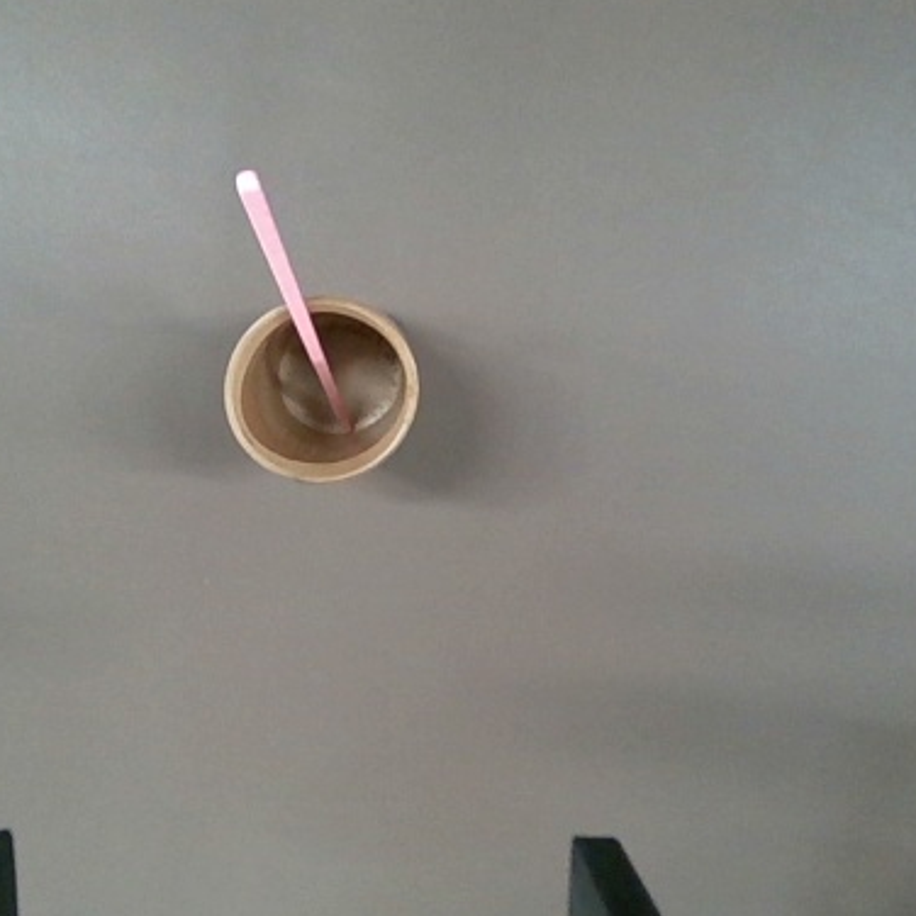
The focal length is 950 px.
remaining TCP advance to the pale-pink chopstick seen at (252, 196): 17.0 centimeters
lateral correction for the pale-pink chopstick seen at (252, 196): left 2.5 centimeters
